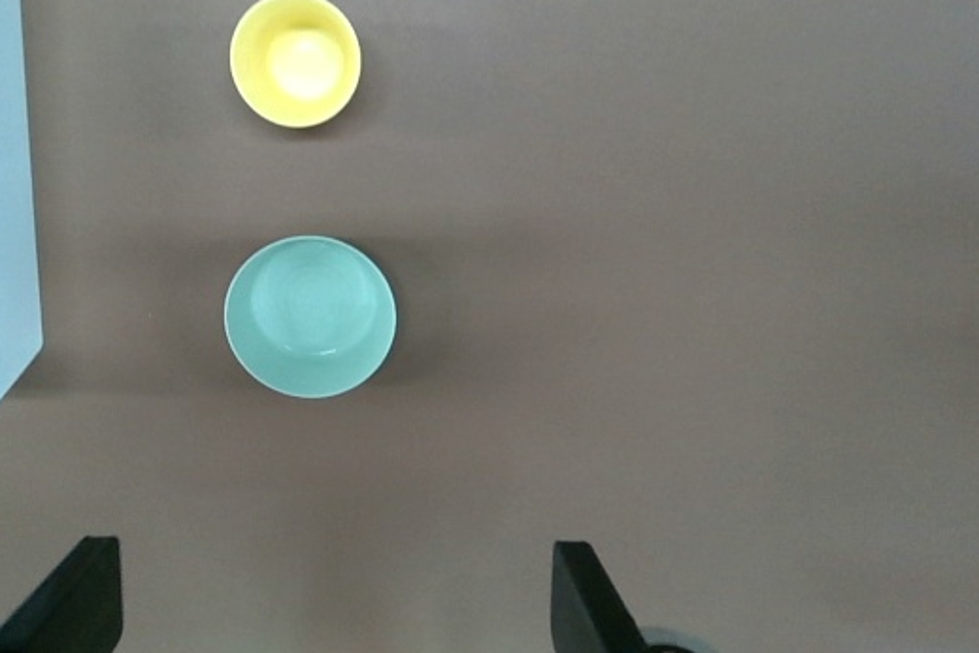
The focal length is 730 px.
Is it false that the yellow cup sits right of the photo's centre?
Answer: Yes
Which direction, right or left, would you tug the yellow cup to get it farther from the middle of the image?
Answer: Left
